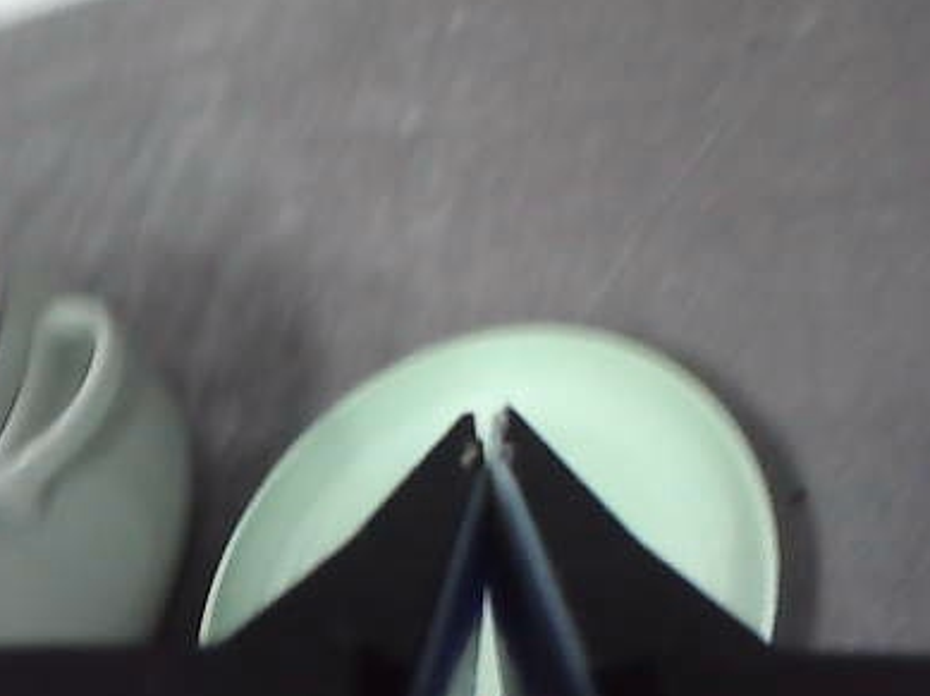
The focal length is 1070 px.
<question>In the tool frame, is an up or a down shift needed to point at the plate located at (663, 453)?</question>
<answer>down</answer>
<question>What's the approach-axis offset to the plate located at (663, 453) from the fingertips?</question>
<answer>0.207 m</answer>
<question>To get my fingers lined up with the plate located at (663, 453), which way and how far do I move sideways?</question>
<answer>0.061 m right</answer>
